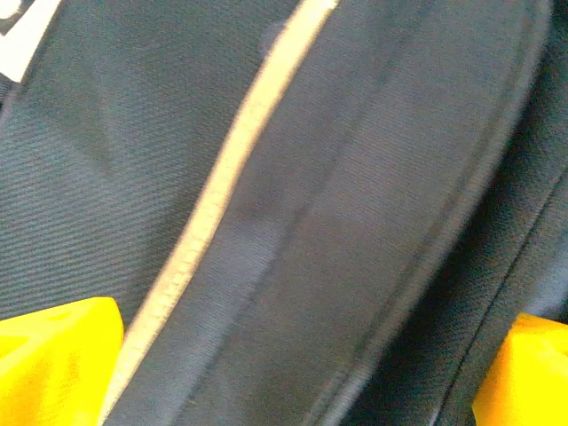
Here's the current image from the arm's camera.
| the point at (58, 159) depth (from camera) | 124mm |
| the point at (460, 130) depth (from camera) | 79mm |
| the point at (445, 41) depth (from camera) | 83mm |
| the point at (131, 323) depth (from camera) | 103mm |
| the point at (36, 338) depth (from camera) | 70mm |
| the point at (287, 170) depth (from camera) | 89mm |
